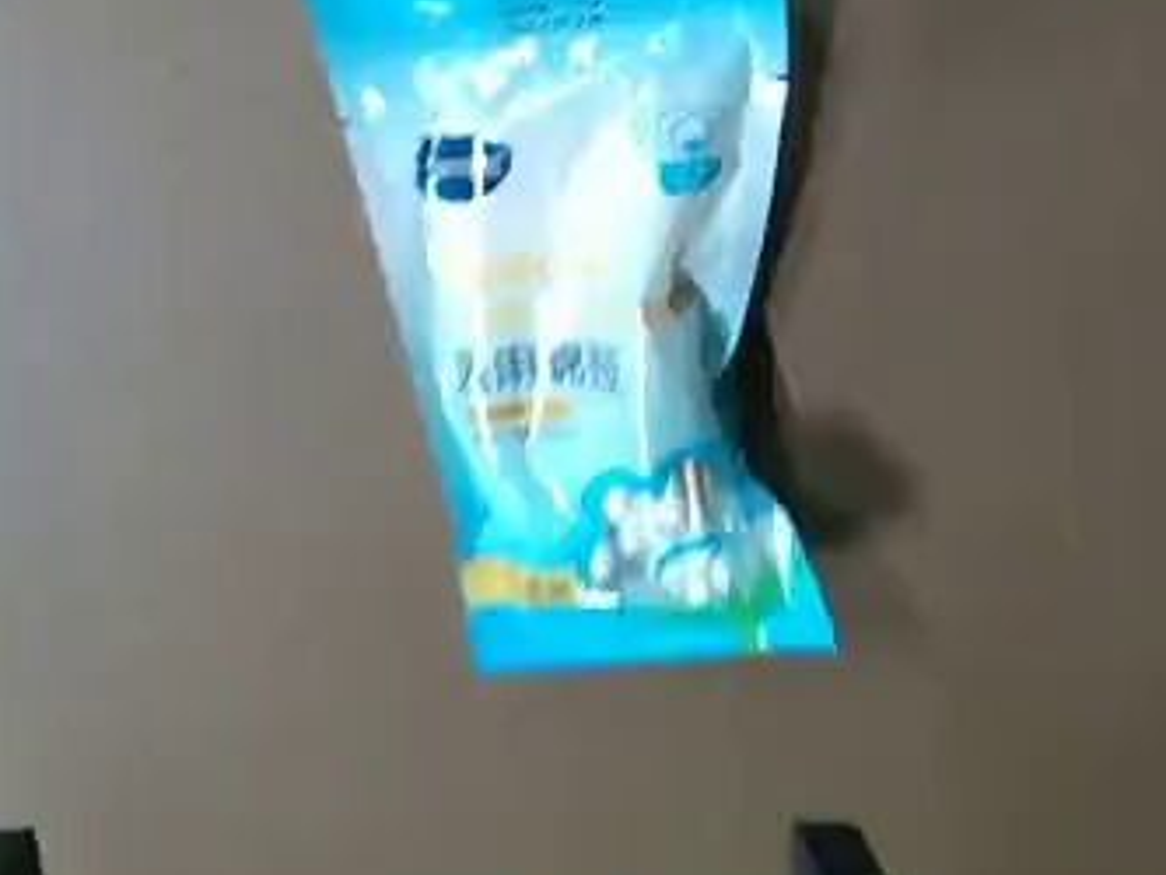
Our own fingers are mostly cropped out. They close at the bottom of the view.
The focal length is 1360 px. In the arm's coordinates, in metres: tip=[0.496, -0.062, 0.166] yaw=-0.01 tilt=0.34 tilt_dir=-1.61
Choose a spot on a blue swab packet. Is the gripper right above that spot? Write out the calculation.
Blue swab packet: at (586, 316)
Going straight down, the gripper lands at: (468, 308)
Error right in the picture ≈ 0.025 m
Error up in the picture ≈ 0.000 m
Picture right, in the arm's axes = (cos(yaw), sin(yaw)) = (cos(-0.01), sin(-0.01)) = (1.000, -0.010)
Picture up, in the arm's axes = (-sin(yaw), cos(yaw)) = (0.010, 1.000)
Move = error right × picture right + error up × picture up = 0.025 × (1.000, -0.010) + 0.000 × (0.010, 1.000) = (0.025, 0.000) m
Target = tip + move = (0.496, -0.062) + (0.025, 0.000) = (0.521, -0.062) m
Distance to move = √(0.025² + 0.000²) = 0.025 m
Lined up (within 0.02 m)? 0.025 ≥ 0.02, so no
